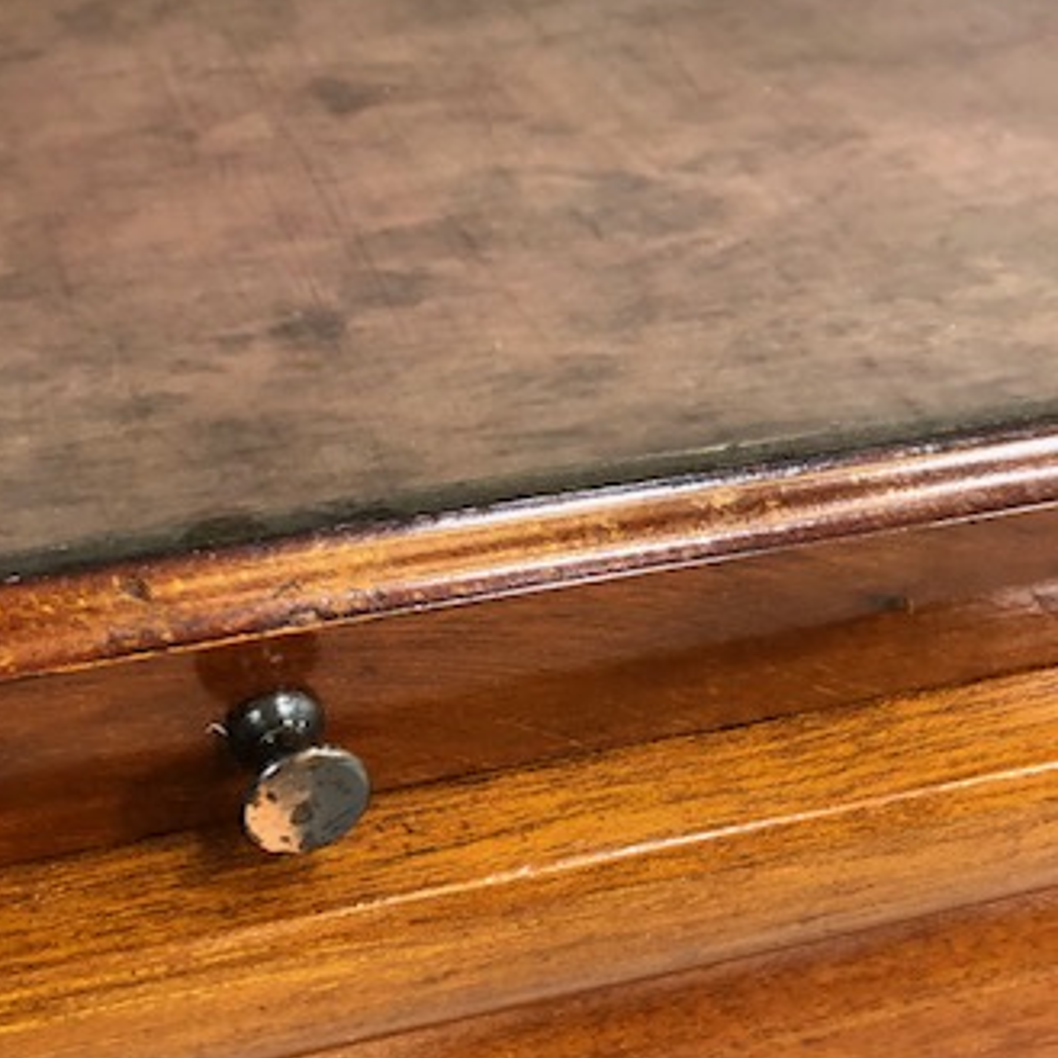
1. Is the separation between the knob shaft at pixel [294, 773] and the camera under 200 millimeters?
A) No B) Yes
A
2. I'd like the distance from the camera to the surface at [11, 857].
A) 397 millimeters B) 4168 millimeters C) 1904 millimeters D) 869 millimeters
A
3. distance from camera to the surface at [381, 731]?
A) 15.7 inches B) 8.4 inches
A
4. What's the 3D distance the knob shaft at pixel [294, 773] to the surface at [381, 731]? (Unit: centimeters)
2.0 centimeters
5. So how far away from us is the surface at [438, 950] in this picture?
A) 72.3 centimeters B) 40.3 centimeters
B
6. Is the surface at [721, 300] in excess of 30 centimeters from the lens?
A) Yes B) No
A
